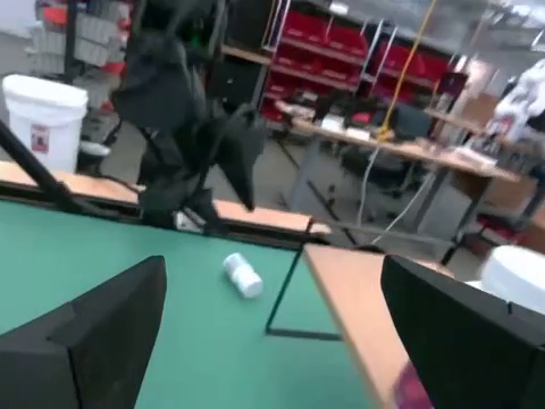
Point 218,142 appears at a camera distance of 383 millimetres.
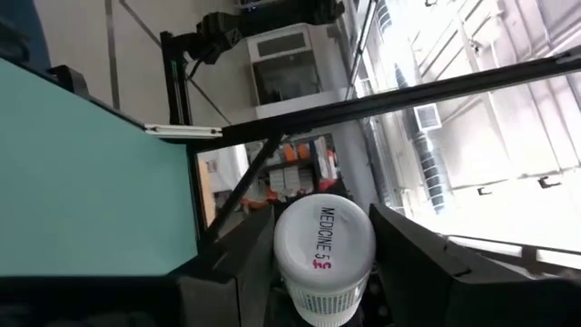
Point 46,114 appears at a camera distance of 313 millimetres.
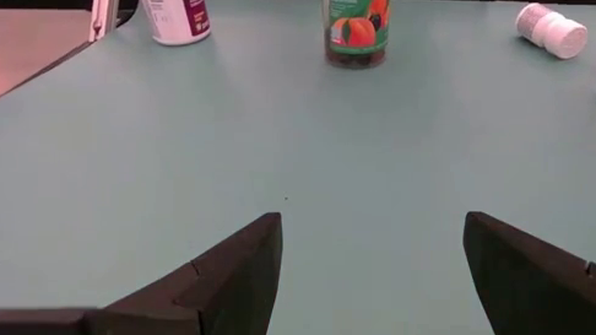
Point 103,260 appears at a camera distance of 226 millimetres.
